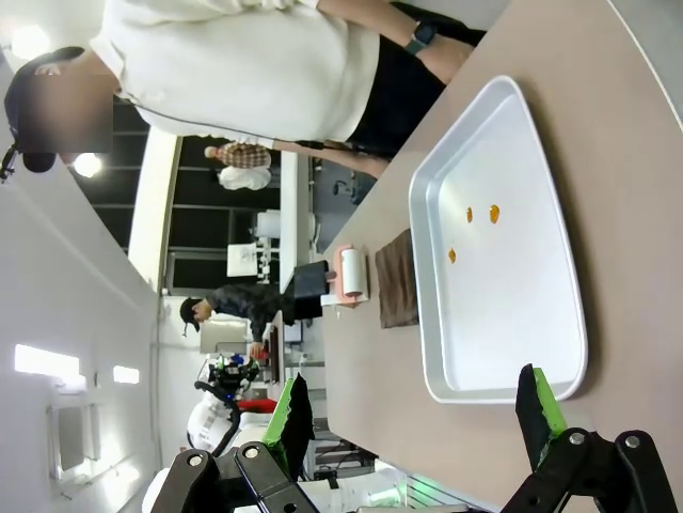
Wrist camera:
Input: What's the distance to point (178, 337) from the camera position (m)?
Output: around 5.69 m
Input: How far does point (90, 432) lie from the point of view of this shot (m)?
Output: around 2.70 m
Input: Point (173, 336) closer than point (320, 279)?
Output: nope
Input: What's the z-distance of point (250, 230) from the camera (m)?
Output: around 6.50 m
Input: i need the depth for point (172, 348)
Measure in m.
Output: around 5.63 m
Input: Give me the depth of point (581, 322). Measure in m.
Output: around 0.28 m
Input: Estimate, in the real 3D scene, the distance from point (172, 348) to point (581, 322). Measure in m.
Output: around 6.14 m
